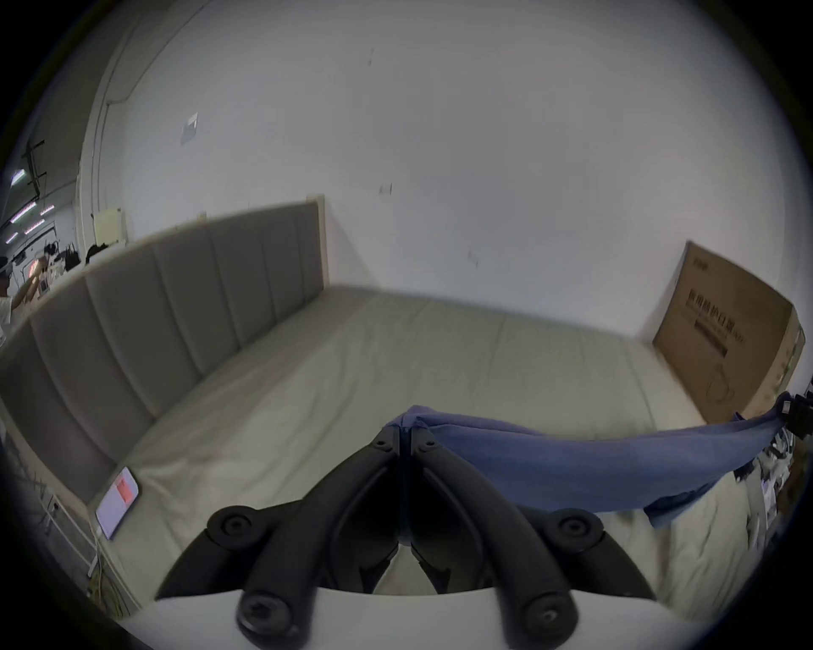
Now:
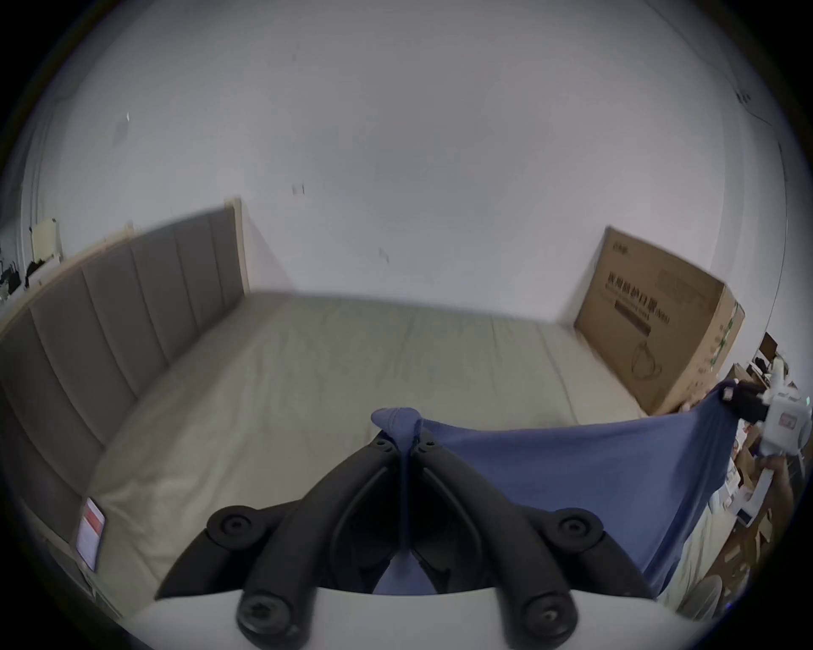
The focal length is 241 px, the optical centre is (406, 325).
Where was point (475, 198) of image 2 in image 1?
[563, 202]
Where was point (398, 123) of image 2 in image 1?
[484, 123]
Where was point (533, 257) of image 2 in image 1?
[618, 267]
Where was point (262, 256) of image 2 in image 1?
[345, 251]
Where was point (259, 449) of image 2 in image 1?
[339, 443]
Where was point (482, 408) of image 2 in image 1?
[572, 419]
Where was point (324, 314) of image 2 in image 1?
[410, 312]
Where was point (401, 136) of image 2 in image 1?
[488, 137]
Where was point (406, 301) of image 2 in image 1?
[491, 306]
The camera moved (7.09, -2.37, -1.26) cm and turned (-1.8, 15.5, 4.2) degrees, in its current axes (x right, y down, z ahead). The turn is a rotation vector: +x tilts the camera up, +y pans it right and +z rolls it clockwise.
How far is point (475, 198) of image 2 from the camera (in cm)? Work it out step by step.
In image 1: (563, 202)
Lens distortion: too large to triangulate
Depth by eye ≈ 75.3 cm
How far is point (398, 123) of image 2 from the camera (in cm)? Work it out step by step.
In image 1: (484, 123)
Lens distortion: too large to triangulate
Depth by eye ≈ 61.1 cm
